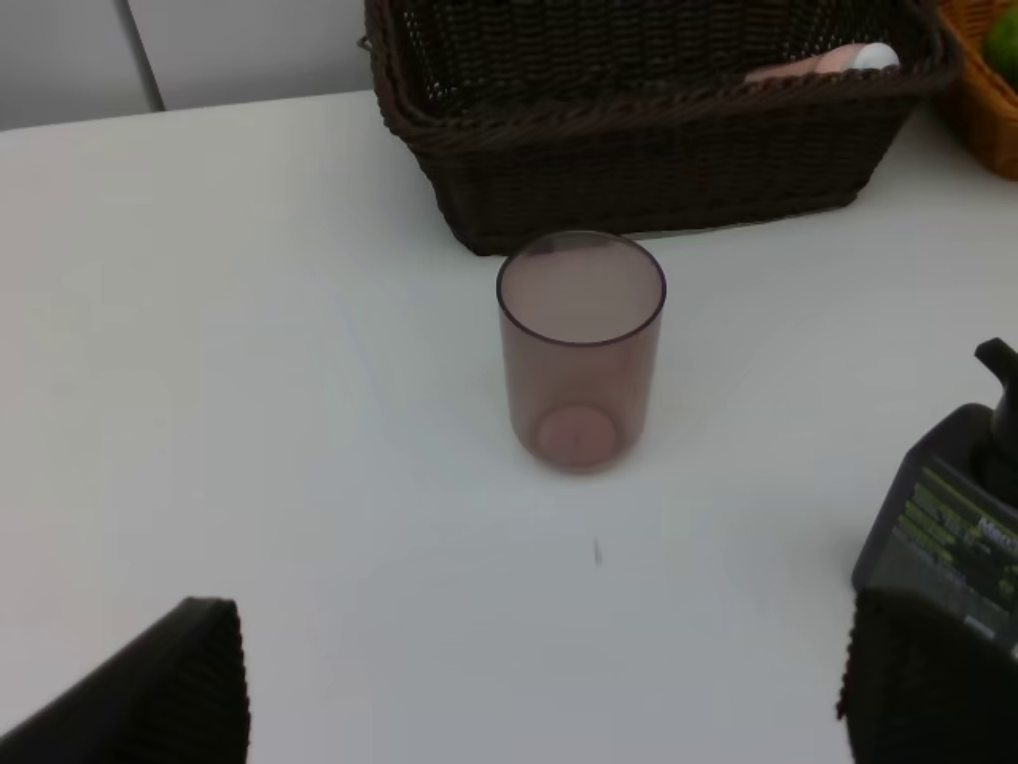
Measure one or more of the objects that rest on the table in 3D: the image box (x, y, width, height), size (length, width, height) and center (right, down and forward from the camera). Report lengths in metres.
1. translucent pink cup: [496, 232, 170, 241]; [0.066, 0.064, 0.103]; [0.031, -0.006, 0.432] m

